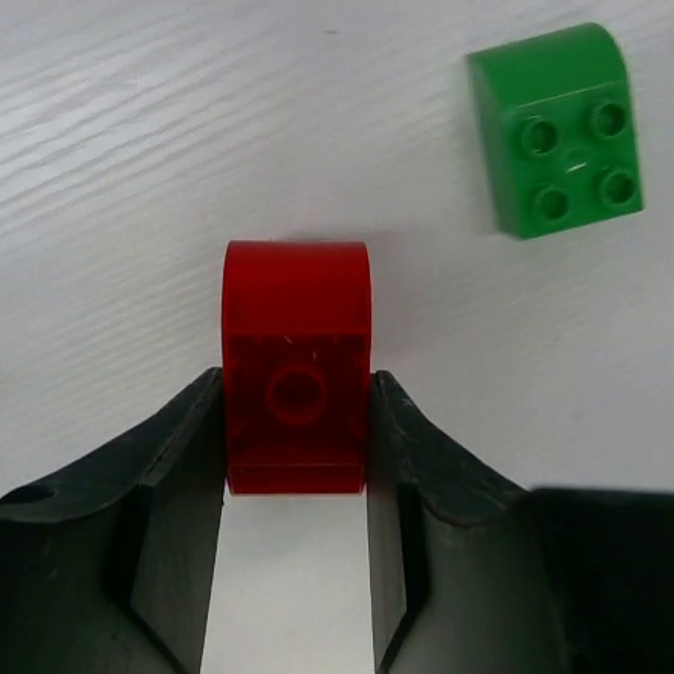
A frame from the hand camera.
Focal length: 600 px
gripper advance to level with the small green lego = 1.7 in.
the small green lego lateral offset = 2.4 in right.
